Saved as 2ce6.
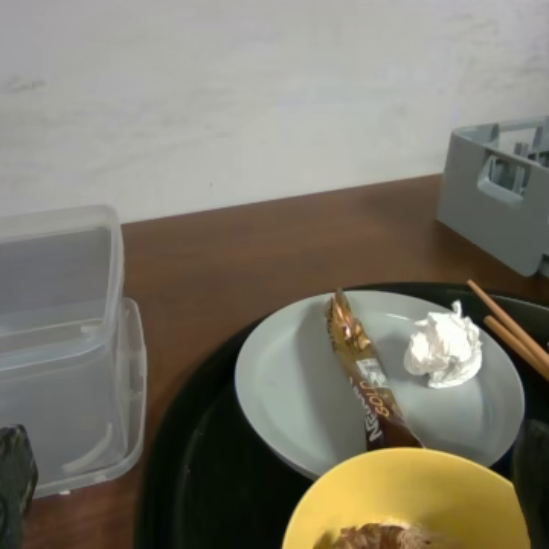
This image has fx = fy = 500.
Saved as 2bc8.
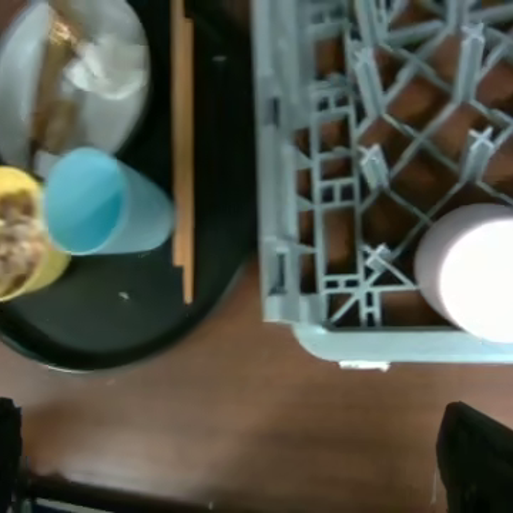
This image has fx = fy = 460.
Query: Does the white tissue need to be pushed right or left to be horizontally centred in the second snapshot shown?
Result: right
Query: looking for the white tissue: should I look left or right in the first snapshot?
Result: right
